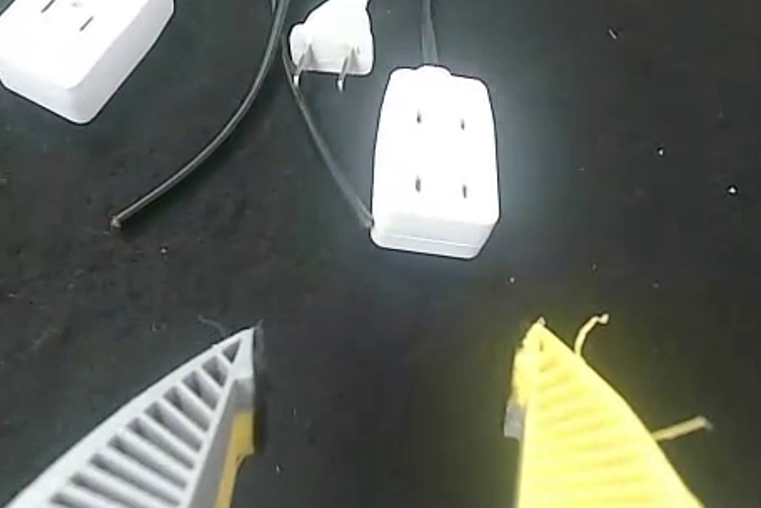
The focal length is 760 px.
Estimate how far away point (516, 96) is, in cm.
23.7
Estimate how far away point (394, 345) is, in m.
0.19
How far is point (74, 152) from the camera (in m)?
0.21
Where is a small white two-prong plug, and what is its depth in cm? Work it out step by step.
Location: (332, 42)
Edges: (292, 30), (371, 30)
Span in the image = 371 - 292 = 79 px
Actual span ≈ 2.4 cm
Distance from the camera = focal length * actual span / span in the image = 760 * 2.4 / 79 = 23.1 cm
